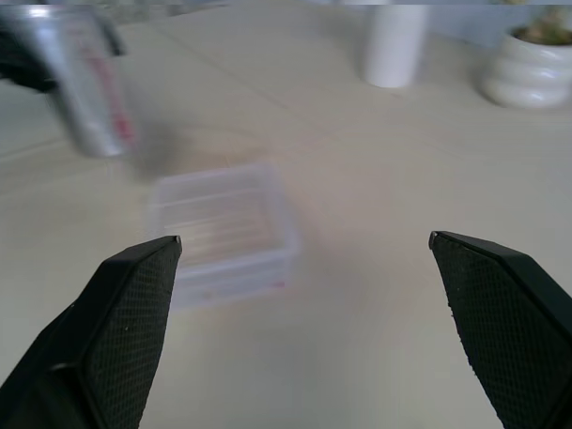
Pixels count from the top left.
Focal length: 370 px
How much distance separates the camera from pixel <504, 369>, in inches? 2.8
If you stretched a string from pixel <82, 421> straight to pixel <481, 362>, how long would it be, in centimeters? 7.8
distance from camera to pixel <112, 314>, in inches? 2.4
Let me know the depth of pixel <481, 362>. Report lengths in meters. 0.080
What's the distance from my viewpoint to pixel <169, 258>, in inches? 3.7
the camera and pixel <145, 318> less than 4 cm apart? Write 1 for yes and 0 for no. 0
